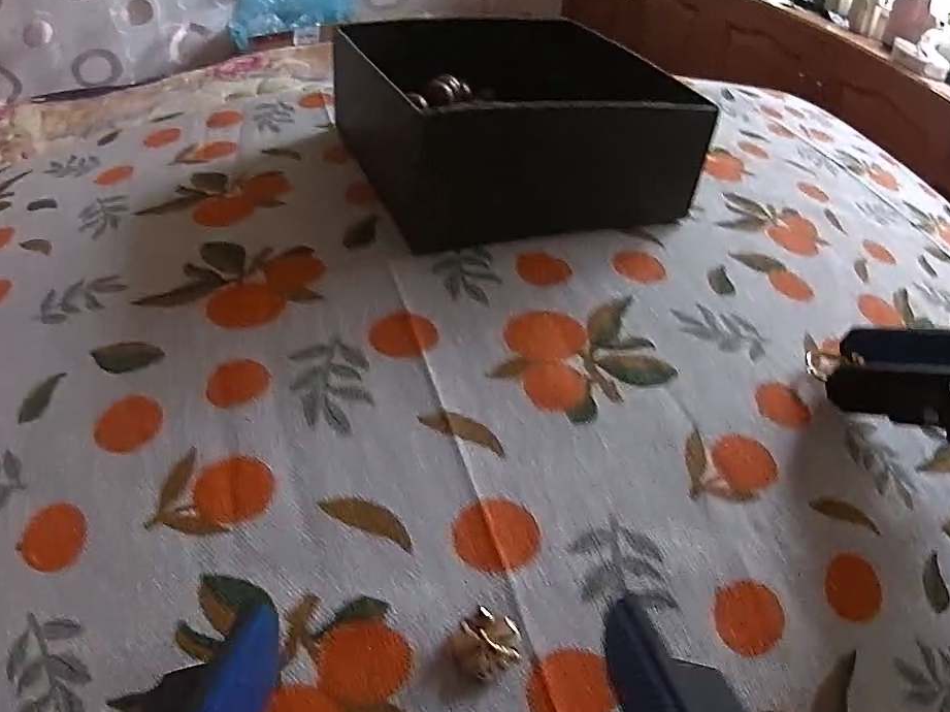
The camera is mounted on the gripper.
**Question:** Between the orange-print cotton sheet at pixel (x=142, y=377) and the small gold trinket at pixel (x=486, y=642), which is at greater depth?
**Answer:** the orange-print cotton sheet

**Question:** How much is the distance from the small gold trinket at pixel (x=486, y=642) to the orange-print cotton sheet at pixel (x=142, y=377)? Use inches.
**Answer:** 5.0 inches

**Question:** Does the small gold trinket at pixel (x=486, y=642) surpass 0.2 inches in width?
**Answer:** yes

